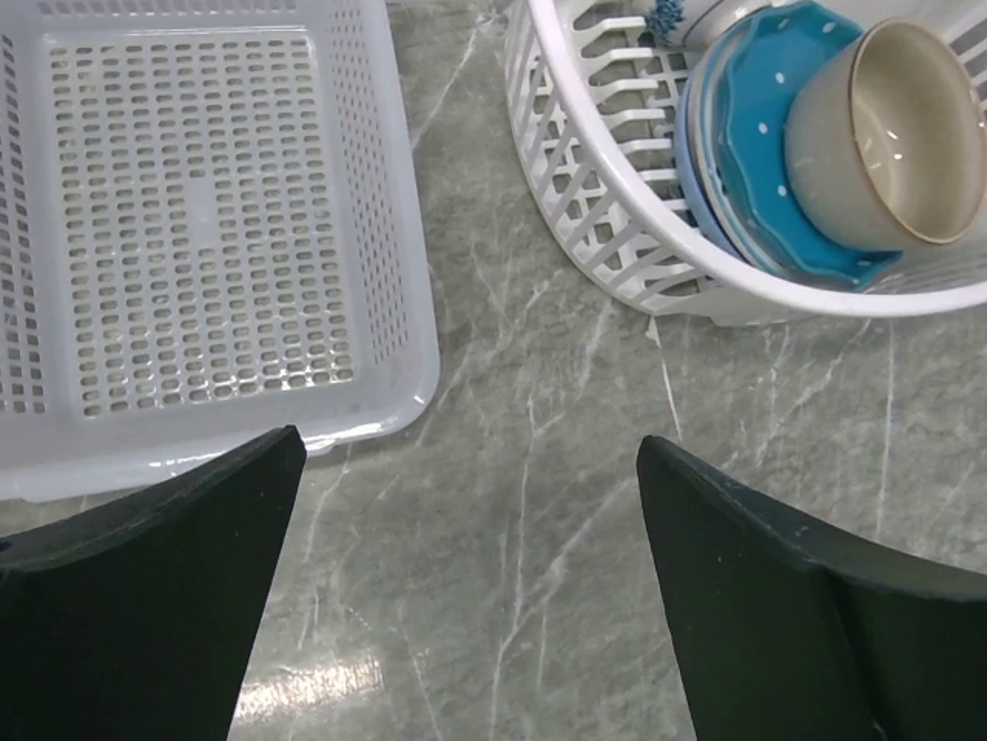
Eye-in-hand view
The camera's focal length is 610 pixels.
Prompt: If the camera rolled a full turn around its lens axis, which side of the image would the white dish rack at pixel column 213, row 270 be on, right or left? Return JSON.
Response: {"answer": "left"}

Prompt: Within the frame, could more equal-width items be lined up side by side to the left of the blue plate at pixel column 793, row 39 than to its right? Return JSON.
Response: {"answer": "yes"}

